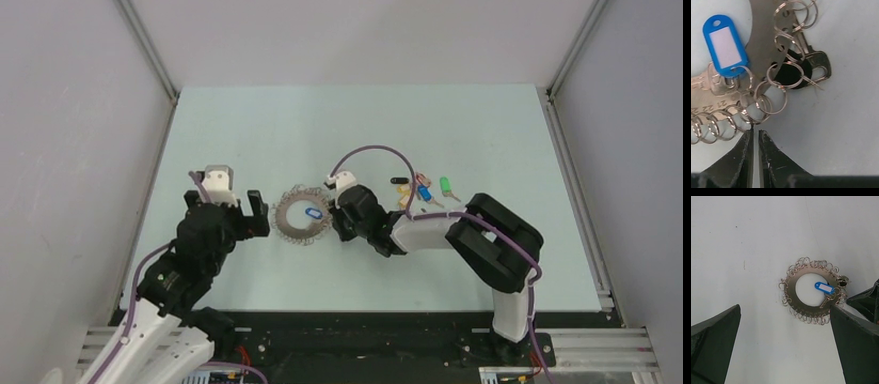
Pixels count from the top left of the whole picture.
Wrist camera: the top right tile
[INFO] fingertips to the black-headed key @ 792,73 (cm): 4.8
